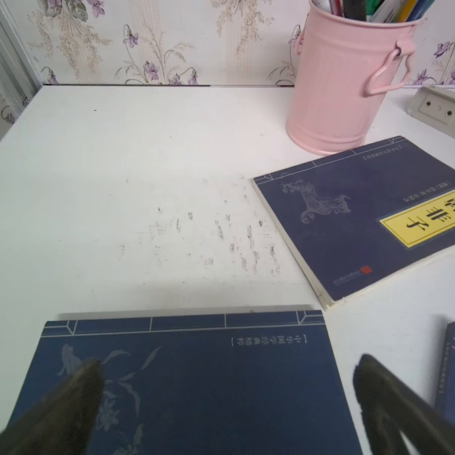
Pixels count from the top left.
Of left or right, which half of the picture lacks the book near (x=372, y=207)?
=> left
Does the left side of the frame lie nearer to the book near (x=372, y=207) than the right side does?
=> no
